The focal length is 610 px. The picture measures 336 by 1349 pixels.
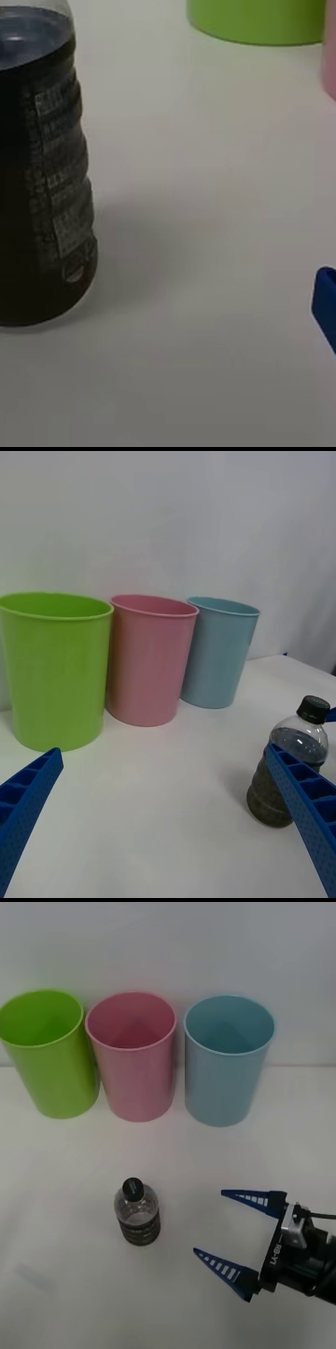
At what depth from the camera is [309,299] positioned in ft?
0.90

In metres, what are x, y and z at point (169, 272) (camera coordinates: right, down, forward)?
(0.000, 0.022, 0.286)

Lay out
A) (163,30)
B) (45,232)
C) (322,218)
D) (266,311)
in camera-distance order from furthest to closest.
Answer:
(163,30), (322,218), (266,311), (45,232)

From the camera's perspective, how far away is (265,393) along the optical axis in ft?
0.78

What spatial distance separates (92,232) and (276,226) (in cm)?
9.7

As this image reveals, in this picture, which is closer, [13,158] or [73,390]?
[13,158]

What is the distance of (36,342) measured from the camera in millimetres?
254

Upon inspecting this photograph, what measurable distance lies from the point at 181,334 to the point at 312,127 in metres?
0.18

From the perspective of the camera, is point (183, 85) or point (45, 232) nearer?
point (45, 232)

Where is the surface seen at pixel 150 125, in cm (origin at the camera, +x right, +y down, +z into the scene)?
(-1.1, -6.3, 38.9)

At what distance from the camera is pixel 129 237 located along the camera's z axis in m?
0.31

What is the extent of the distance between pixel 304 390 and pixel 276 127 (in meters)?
0.19

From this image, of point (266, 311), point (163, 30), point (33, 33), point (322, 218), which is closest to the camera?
point (33, 33)

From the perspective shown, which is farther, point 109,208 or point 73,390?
point 109,208

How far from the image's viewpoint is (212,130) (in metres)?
0.39

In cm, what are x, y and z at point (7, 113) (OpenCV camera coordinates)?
(-5.3, -3.6, 19.5)

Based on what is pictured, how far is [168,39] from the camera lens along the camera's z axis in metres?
0.50

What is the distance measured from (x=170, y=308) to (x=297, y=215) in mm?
90

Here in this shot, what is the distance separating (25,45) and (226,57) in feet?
1.00

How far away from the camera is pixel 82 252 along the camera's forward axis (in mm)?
258

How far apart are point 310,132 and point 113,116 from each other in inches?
4.90

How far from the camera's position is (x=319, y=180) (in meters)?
0.34

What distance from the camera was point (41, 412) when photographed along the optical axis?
0.23 meters
